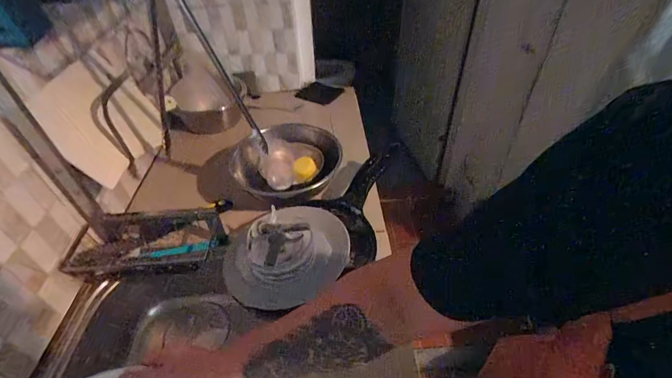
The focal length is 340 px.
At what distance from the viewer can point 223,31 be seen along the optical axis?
1072mm

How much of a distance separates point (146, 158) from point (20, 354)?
0.45 metres

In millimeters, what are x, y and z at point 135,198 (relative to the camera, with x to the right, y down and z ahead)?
(-501, 24, 851)

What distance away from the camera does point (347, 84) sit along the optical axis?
1167 millimetres

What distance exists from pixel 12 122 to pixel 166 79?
0.68m

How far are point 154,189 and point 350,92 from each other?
63.6 cm

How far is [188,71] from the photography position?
1.09 metres

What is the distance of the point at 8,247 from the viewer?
50.3 centimetres

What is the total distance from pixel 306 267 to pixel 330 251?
5.2 cm

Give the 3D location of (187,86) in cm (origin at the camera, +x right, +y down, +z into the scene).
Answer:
(-49.7, -34.4, 114.0)

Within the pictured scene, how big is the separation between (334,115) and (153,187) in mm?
560

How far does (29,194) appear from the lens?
0.55 meters

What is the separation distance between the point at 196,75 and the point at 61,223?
0.65 metres

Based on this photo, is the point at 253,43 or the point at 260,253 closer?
the point at 260,253

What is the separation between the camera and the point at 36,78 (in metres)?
0.57

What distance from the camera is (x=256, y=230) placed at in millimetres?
590

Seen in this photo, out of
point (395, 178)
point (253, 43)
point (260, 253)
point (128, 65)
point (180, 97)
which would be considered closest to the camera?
point (260, 253)

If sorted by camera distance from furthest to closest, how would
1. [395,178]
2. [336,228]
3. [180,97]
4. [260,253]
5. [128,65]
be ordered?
[180,97] → [128,65] → [395,178] → [336,228] → [260,253]

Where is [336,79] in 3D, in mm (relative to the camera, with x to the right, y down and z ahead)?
(1, -357, 1106)

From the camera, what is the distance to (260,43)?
1060mm

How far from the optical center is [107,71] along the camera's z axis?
2.364 ft

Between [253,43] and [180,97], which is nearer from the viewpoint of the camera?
[253,43]
